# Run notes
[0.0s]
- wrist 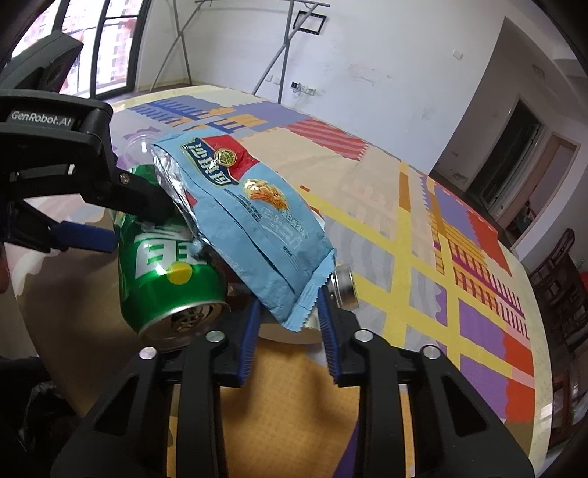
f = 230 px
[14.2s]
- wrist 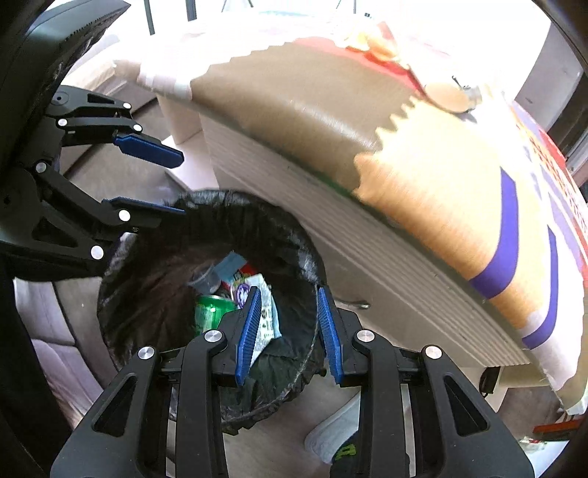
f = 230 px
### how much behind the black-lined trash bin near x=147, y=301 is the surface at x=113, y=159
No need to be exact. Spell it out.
forty-four centimetres

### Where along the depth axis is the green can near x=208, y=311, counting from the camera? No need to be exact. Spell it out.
twenty-seven centimetres

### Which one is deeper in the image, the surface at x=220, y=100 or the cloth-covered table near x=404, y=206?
the surface at x=220, y=100

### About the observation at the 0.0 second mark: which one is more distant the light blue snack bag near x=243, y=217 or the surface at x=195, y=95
the surface at x=195, y=95

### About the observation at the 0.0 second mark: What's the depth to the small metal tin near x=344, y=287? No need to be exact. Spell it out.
fourteen centimetres

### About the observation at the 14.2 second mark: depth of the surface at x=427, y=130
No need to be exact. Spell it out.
thirteen centimetres

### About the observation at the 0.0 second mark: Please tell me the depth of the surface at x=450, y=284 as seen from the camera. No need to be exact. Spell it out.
twenty-five centimetres

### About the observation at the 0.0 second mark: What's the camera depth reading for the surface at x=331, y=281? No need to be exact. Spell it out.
fourteen centimetres

